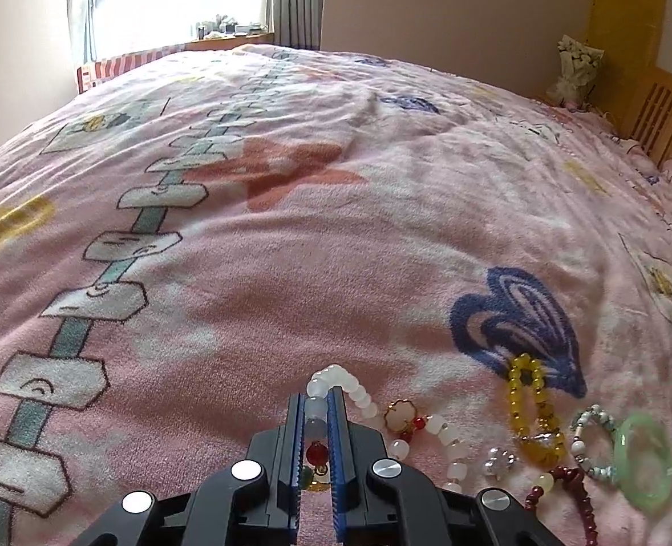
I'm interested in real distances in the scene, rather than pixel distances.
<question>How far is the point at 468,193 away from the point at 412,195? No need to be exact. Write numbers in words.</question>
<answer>Seventy-nine millimetres.</answer>
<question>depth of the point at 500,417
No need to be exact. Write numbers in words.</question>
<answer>One hundred seventy-three millimetres.</answer>
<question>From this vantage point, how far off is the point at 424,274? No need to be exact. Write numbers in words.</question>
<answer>Two hundred forty-two millimetres.</answer>
